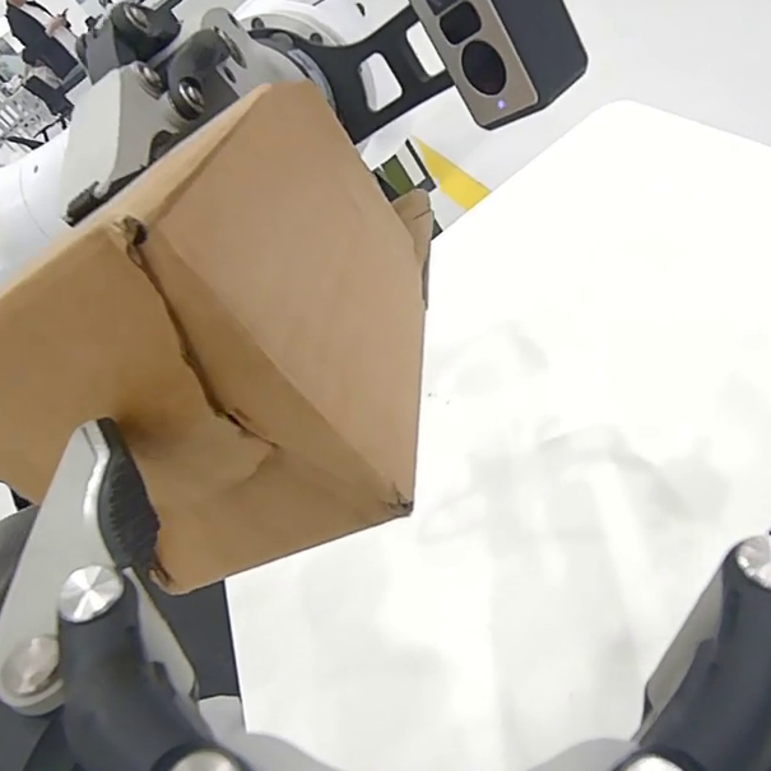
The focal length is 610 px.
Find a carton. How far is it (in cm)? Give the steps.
Position in the image: (260, 333)
Edges: (86, 221), (350, 533)
Size in pixels = sqrt((350 - 86)**2 + (533 - 221)**2) = 409 px
True size ~ 8.5 cm
Distance = focal length * true size / size in pixels = 610 * 8.5 / 409 = 12.7 cm
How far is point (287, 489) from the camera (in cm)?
13.7
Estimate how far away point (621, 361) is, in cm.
44.6
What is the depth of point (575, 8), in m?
2.271
